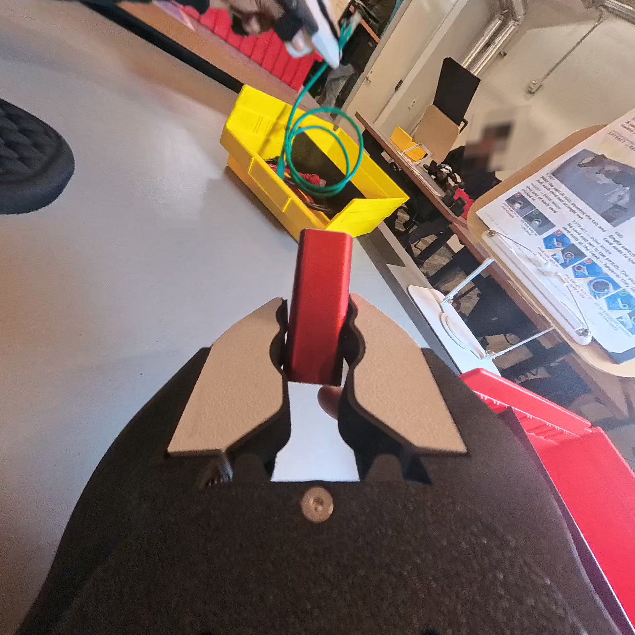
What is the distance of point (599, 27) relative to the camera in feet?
10.37

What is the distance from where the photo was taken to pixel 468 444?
0.06 metres

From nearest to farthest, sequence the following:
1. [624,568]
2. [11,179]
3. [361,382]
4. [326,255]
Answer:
[361,382], [326,255], [11,179], [624,568]

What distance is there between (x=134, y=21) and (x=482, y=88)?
535.7 cm

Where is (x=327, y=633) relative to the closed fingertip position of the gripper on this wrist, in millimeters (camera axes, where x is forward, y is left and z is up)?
(-108, -2, -52)

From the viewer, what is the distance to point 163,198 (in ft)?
0.94

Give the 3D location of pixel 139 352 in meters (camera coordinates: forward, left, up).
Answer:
(0.184, 0.123, -0.024)

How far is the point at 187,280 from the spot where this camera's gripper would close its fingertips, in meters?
0.15

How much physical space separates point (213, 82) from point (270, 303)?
2.351 feet

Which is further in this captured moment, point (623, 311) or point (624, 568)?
point (623, 311)

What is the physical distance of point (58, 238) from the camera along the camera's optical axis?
0.20 metres

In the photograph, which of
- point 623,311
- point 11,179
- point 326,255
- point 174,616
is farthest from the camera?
point 623,311

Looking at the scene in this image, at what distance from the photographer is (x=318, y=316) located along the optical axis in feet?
0.34

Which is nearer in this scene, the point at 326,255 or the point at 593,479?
the point at 326,255

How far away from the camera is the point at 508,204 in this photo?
44.0 cm

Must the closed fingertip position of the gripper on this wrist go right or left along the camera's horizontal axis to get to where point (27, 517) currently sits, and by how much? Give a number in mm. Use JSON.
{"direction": "left", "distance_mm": 128}

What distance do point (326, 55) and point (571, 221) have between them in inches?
16.54

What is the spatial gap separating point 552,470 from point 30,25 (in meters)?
0.88

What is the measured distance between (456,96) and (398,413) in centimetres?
224.3

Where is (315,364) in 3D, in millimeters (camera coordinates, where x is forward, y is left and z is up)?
(101, 1, -18)

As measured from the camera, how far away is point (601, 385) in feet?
3.95

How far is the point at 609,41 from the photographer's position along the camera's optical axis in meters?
3.10

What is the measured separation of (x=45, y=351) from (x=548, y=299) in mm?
539

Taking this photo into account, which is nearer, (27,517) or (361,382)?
(361,382)

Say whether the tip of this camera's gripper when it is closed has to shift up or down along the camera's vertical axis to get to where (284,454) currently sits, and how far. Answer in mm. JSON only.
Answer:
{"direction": "down", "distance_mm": 111}

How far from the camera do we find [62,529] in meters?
0.12

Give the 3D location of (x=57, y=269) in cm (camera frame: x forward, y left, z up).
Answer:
(18.5, 18.0, 3.3)
